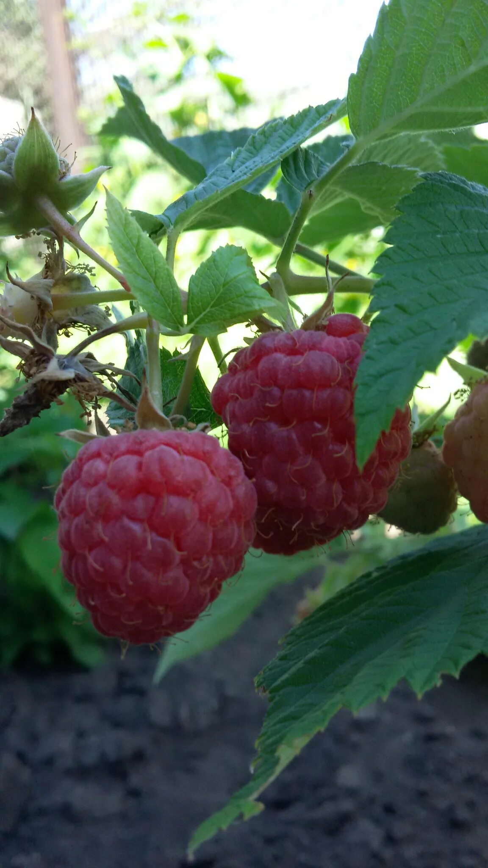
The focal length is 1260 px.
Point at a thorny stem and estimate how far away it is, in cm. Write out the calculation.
Position in the image: (307, 207)
Opposite edges: (276, 270), (356, 141)
Size in pixels = sqrt((356 - 276)^2 + (270 - 141)^2) = 152 px
Physical size: about 1.8 cm
Distance from the camera = focal length * physical size / size in pixels = 1260 * 1.8 / 152 = 14.9 cm
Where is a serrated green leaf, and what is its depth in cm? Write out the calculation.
Position in the image: (253, 159)
Opposite edges: (168, 218), (339, 100)
Size in pixels = sqrt((339 - 168)^2 + (218 - 100)^2) = 208 px
Physical size: about 2.4 cm
Distance from the camera = focal length * physical size / size in pixels = 1260 * 2.4 / 208 = 14.5 cm
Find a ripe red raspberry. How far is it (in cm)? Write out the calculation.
Position in the image: (306, 435)
Opposite edges: (288, 334), (323, 543)
Size in pixels = sqrt((323 - 288)^2 + (543 - 334)^2) = 212 px
Physical size: about 2.3 cm
Distance from the camera = focal length * physical size / size in pixels = 1260 * 2.3 / 212 = 13.7 cm
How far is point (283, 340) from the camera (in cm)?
14.0
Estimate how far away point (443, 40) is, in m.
0.145
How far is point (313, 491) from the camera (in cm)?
13.7
